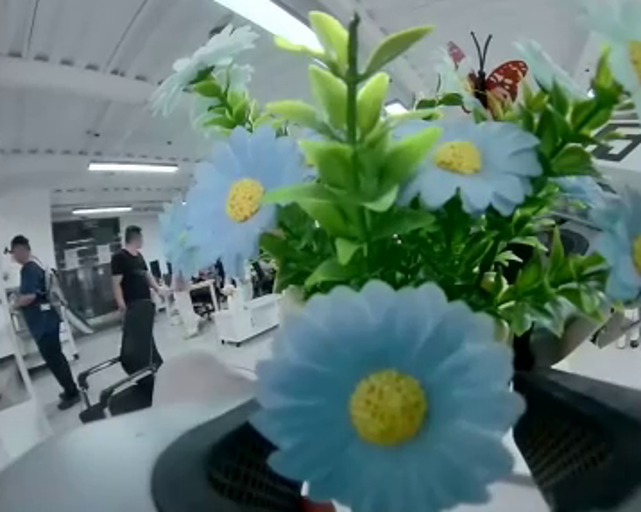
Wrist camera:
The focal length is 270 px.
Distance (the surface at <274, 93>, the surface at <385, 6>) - 174.5 cm
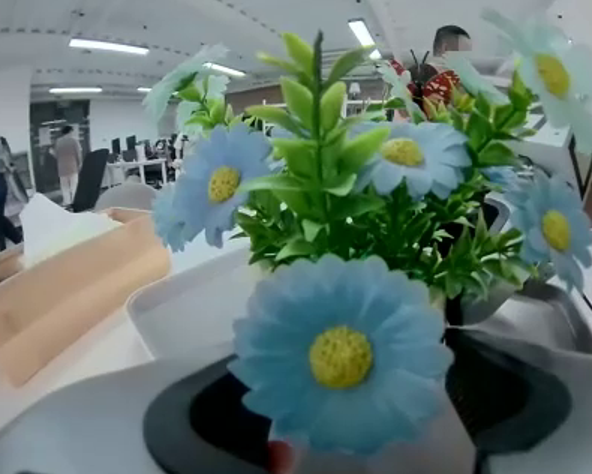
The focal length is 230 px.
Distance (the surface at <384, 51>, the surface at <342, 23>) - 76.5 cm
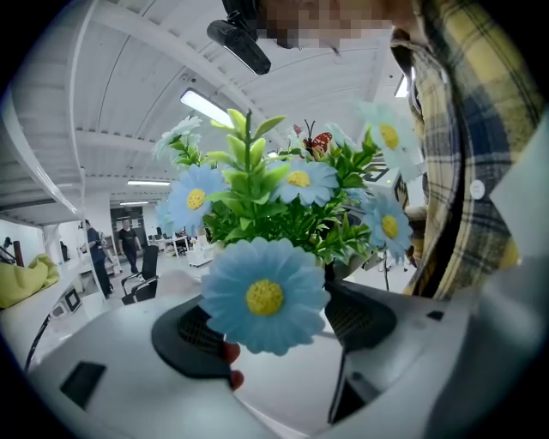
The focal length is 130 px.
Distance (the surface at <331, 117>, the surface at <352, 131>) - 91.6 cm
